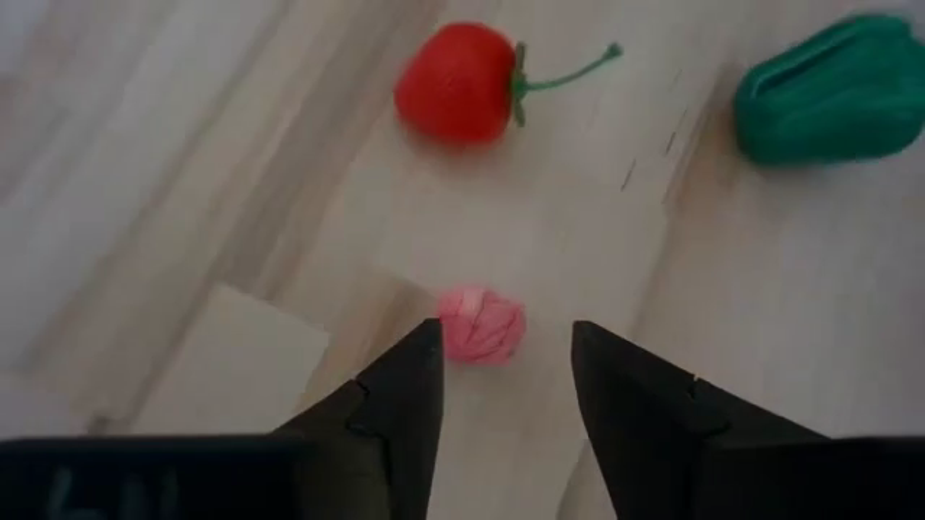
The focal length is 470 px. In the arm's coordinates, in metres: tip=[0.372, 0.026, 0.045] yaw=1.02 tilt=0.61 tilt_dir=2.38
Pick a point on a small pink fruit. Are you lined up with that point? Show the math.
Small pink fruit: pixel (480, 325)
Where the gripper would land, going straight down: (482, 354)
Gap right in the picture ≈ -0.001 m
Gap up in the picture ≈ 0.009 m
Picture right, in the arm's axes = (cos(yaw), sin(yaw)) = (cos(1.02), sin(1.02)) = (0.523, 0.852)
Picture up, in the arm's axes = (-sin(yaw), cos(yaw)) = (-0.852, 0.523)
Move = gap right × picture right + gap up × picture up = -0.001 × (0.523, 0.852) + 0.009 × (-0.852, 0.523) = (-0.008, 0.004) m
Target = tip + move = (0.372, 0.026) + (-0.008, 0.004) = (0.364, 0.030) m
Length of the move = √((-0.008)² + 0.004²) = 0.009 m
Lined up (within 0.02 m)? 0.009 < 0.02, so yes
